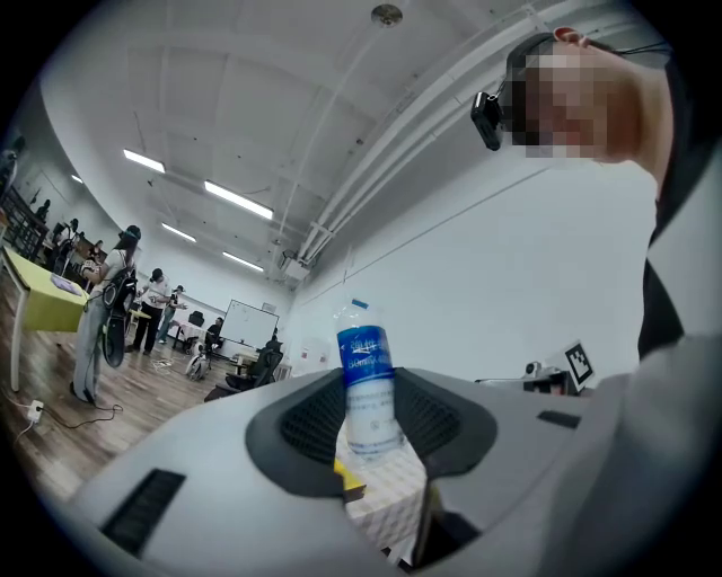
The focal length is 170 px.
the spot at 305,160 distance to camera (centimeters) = 160
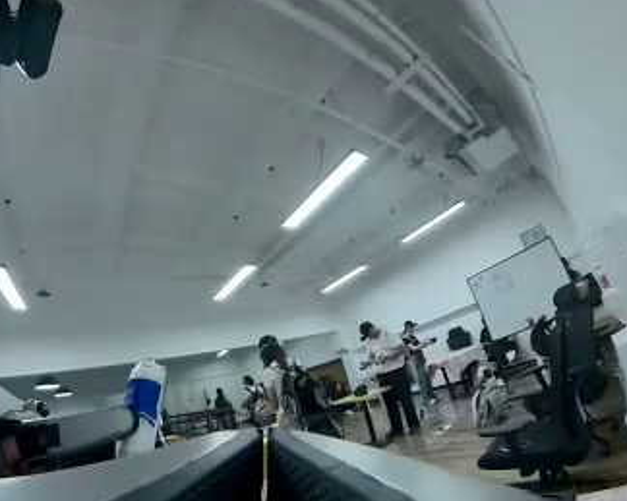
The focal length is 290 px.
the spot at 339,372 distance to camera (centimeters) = 513
